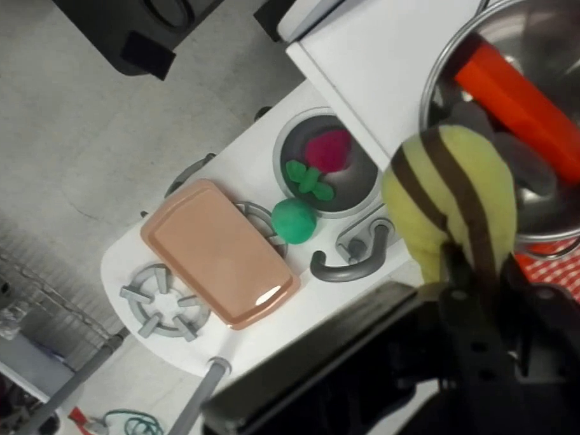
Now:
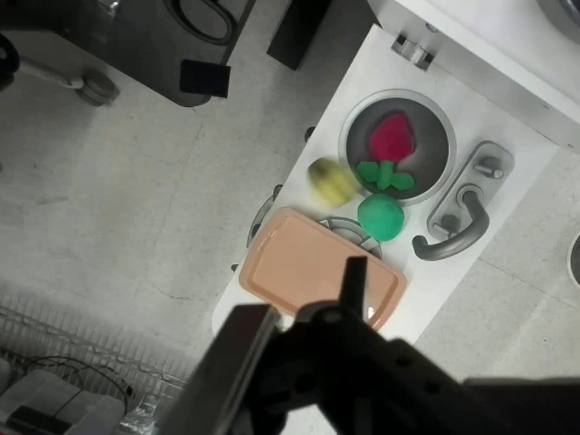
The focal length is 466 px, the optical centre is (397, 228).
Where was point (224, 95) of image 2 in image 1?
[161, 76]
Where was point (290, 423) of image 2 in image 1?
[160, 370]
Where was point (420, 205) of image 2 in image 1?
[335, 221]
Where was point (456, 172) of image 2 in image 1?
[377, 203]
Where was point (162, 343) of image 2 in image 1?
[54, 253]
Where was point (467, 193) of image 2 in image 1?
[380, 226]
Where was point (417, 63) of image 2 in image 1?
hidden
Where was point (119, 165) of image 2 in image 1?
[67, 64]
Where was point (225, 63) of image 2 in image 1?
[172, 49]
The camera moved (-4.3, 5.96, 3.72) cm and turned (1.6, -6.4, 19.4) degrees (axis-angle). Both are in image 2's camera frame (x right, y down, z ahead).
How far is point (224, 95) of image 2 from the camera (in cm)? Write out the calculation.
Match in image 1: (161, 76)
Lens distortion: small
With the camera's turn undone = (161, 76) rotated by (-1.6, 6.4, -19.4) degrees = (191, 171)
Shift in y = 171 - 95 = 76 px
Pixels from centre = 171 - 228 = -57 px
Depth = (focal length * move down - pixels from centre * move ahead) / shift = (466 * 5.96 - (-57) * 3.72) / 76 = (2777.36 - (-212.04)) / 76 = 2989.4 / 76 = 39.3 cm
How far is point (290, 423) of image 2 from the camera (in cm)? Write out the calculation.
Match in image 1: (160, 370)
Lens distortion: small
With the camera's turn undone = (160, 370) rotated by (-1.6, 6.4, -19.4) degrees = (279, 438)
Shift in y = 438 - 423 = 15 px
Pixels from centre = 438 - 228 = 210 px
Depth = (focal length * move down - pixels from centre * move ahead) / shift = (466 * 5.96 - 210 * 3.72) / 15 = (2777.36 - 781.2) / 15 = 1996.16 / 15 = 133.1 cm
